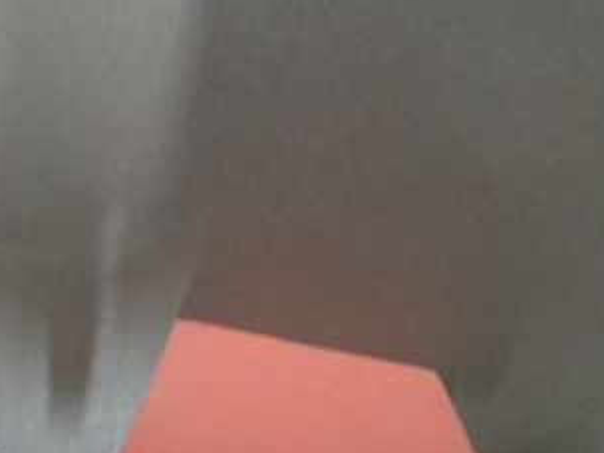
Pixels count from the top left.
### What's the camera's distance to the surface at (479, 163)?
Around 0.168 meters.

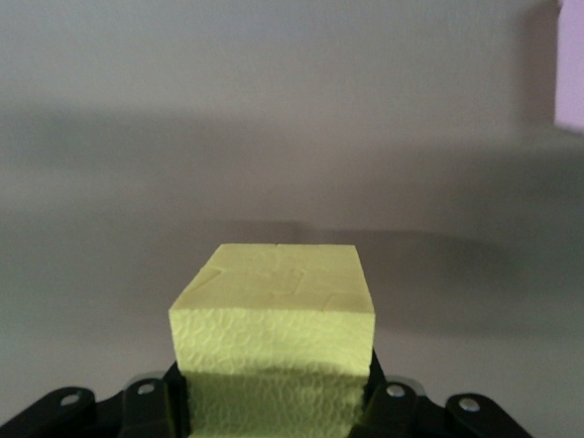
### What's the camera's distance to the surface at (62, 400)?
Around 0.106 meters.

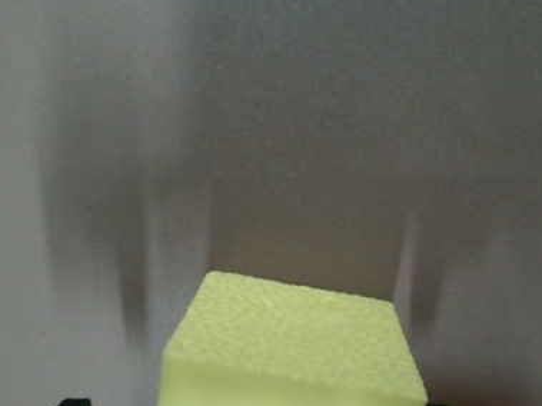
### What's the camera's distance to the surface at (213, 293)?
Around 0.158 meters.

